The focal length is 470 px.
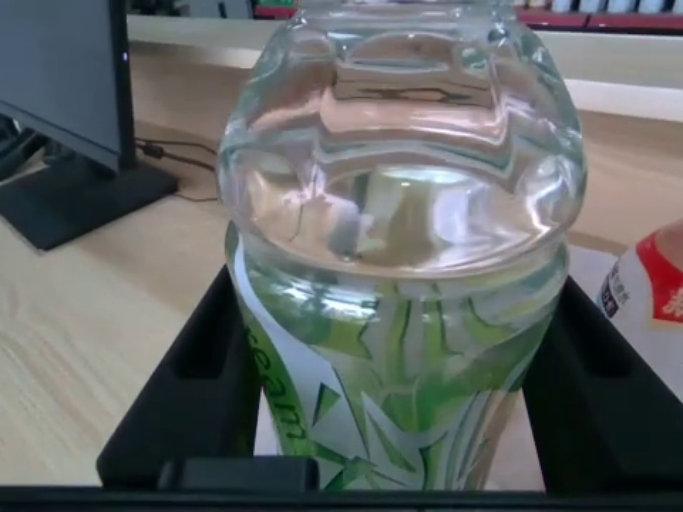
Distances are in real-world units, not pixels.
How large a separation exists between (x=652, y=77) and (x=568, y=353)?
307mm

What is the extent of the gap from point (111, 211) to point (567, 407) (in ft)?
1.935

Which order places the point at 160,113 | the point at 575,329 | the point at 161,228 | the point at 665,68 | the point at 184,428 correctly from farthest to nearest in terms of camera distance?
the point at 160,113, the point at 161,228, the point at 665,68, the point at 575,329, the point at 184,428

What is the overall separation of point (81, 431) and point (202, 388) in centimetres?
32.0

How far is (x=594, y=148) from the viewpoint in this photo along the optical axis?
1.356 ft

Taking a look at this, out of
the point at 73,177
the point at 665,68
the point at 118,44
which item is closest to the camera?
the point at 665,68

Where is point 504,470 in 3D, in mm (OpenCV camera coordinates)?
(95, 125, 274)

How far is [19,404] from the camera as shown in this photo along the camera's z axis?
364 millimetres

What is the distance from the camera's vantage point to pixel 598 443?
68mm

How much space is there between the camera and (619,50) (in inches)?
14.33

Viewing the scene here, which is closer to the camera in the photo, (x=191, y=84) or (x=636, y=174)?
(x=636, y=174)

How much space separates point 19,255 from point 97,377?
0.825 ft

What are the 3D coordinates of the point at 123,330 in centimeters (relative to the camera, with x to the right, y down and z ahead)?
(-18.8, 6.5, 41.5)

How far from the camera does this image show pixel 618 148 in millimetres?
401

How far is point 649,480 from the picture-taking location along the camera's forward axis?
62 mm

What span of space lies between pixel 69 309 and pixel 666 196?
21.37 inches

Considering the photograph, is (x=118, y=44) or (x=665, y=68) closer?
(x=665, y=68)

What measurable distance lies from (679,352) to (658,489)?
0.358ft

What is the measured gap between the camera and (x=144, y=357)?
0.386 metres

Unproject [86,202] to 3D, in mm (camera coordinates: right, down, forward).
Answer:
(-317, -67, 598)

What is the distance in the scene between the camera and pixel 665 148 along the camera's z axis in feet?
1.239

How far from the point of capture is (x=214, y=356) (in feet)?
0.292
